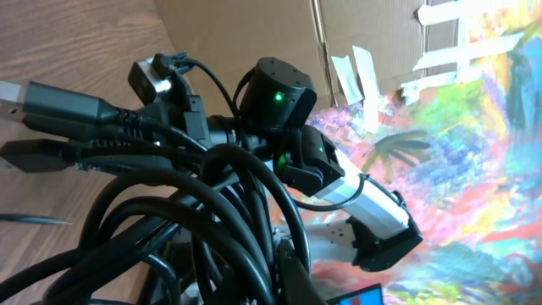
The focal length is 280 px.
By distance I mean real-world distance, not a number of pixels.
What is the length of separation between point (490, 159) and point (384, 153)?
448mm

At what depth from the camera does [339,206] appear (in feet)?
1.233

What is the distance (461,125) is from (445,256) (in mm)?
824

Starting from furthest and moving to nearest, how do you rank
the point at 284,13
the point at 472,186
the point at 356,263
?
the point at 472,186 > the point at 284,13 > the point at 356,263

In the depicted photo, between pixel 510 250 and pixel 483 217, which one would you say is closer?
pixel 483 217

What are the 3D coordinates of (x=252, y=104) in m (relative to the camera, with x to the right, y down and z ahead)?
(-0.020, -0.050, 0.286)

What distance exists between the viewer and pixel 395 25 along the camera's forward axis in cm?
81.3

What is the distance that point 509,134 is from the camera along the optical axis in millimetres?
1040

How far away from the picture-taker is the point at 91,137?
0.225 meters

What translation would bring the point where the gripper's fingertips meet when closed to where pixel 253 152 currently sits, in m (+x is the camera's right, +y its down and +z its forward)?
(-0.019, -0.034, 0.213)

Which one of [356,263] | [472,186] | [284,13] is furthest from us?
[472,186]

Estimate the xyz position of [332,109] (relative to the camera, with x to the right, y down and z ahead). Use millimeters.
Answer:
(213, -152, 971)

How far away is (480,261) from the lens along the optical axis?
1486 mm

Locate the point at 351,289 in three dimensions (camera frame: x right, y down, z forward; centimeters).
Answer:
(46.8, 79.9, 160.3)

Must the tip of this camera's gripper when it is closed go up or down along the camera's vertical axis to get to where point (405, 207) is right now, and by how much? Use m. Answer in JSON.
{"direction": "down", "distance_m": 0.060}

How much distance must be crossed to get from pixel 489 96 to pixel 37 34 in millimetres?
1227

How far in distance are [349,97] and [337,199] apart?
0.640m

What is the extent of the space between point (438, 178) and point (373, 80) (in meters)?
0.568

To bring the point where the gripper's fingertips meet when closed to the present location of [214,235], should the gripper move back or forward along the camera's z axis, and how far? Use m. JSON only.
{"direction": "back", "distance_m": 0.019}

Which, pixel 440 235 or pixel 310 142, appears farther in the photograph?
pixel 440 235

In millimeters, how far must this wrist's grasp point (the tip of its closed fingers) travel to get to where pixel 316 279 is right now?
1621

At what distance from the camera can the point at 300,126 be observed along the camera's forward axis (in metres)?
0.310

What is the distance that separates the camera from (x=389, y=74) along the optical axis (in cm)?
89.6

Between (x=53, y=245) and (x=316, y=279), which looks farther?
(x=316, y=279)

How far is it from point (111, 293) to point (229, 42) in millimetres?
696

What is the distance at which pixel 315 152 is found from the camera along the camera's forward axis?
321 millimetres

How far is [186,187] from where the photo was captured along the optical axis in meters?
0.083
